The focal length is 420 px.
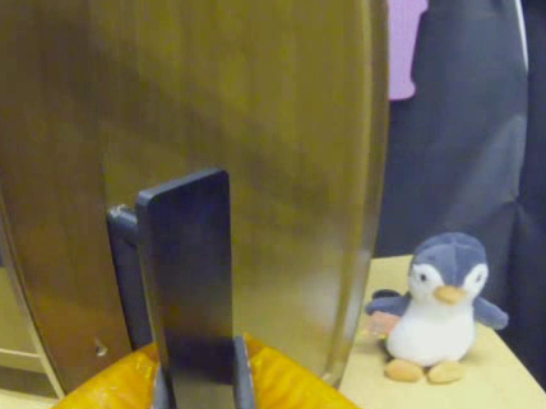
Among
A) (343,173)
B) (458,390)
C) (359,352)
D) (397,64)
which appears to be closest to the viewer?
(343,173)

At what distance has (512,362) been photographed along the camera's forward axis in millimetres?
501

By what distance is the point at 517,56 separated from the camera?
0.833m

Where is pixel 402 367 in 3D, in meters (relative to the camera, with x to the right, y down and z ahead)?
(0.190, 0.259, 0.511)

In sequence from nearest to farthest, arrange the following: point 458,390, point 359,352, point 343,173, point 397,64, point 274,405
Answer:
point 274,405 → point 343,173 → point 458,390 → point 359,352 → point 397,64

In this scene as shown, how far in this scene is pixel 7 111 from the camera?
0.097 metres

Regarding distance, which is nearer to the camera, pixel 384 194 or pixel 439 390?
pixel 439 390

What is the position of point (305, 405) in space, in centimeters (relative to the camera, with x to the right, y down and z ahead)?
(1.1, 6.4, 10.1)

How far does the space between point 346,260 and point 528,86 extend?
822 mm

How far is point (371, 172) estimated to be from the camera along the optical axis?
0.330 m

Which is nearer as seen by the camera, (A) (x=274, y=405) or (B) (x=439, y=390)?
(A) (x=274, y=405)

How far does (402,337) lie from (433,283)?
4.30 inches

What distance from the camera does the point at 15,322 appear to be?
0.366 m

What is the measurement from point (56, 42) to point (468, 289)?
0.493 metres

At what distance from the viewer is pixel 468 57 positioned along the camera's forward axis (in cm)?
83.9

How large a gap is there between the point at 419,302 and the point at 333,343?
155mm

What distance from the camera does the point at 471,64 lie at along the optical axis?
2.772ft

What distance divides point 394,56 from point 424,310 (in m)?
0.617

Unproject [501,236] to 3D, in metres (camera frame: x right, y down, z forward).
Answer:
(0.618, 0.103, 0.963)

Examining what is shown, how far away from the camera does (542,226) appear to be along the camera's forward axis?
31.87 inches

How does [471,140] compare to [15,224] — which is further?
[471,140]

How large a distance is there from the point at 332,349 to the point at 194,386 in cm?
32.4

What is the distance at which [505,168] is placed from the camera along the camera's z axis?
918mm
